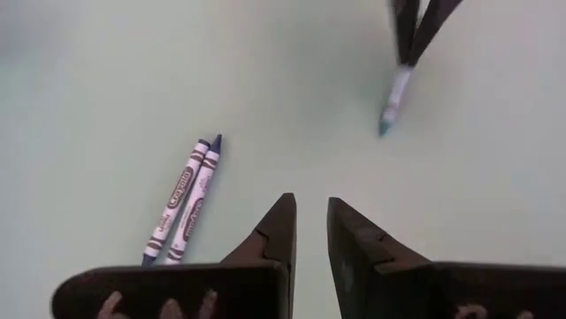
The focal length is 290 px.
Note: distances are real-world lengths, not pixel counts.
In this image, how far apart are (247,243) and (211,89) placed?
0.162 metres

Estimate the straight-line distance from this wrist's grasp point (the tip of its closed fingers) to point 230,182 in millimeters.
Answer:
95

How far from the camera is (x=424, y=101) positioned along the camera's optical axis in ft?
0.713

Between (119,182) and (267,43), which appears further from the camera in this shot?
(267,43)

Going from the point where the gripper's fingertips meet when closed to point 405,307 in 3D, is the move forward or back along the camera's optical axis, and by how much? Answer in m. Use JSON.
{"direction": "back", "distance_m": 0.056}

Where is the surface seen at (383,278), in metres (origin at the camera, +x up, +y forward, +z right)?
(-0.025, 0.060, 0.021)

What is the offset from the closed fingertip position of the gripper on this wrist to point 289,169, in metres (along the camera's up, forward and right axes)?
(0.012, 0.088, -0.007)

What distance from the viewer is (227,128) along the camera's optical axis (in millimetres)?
201

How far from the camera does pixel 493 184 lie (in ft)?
0.673

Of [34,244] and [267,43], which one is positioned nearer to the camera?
[34,244]

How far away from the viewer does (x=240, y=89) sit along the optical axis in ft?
0.685

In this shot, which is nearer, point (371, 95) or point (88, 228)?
point (88, 228)

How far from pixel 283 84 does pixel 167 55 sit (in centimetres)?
8.8

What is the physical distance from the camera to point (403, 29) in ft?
0.592

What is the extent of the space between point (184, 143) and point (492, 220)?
219mm

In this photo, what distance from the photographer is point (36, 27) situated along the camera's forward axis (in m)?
0.207

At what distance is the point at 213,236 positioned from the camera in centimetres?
18.1

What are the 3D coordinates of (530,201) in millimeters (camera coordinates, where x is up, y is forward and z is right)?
(-30, 204, 176)

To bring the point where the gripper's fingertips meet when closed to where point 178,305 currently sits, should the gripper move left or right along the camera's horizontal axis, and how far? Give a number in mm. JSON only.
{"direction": "left", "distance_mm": 24}

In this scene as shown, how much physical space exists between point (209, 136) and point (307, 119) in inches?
2.75

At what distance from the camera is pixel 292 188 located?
19.4cm

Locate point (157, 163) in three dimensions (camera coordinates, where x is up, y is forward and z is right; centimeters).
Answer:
(-0.2, 19.1, -8.5)

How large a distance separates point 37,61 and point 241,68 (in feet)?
0.471

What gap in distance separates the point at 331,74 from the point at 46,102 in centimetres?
20.1

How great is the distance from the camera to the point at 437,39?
23.1 centimetres
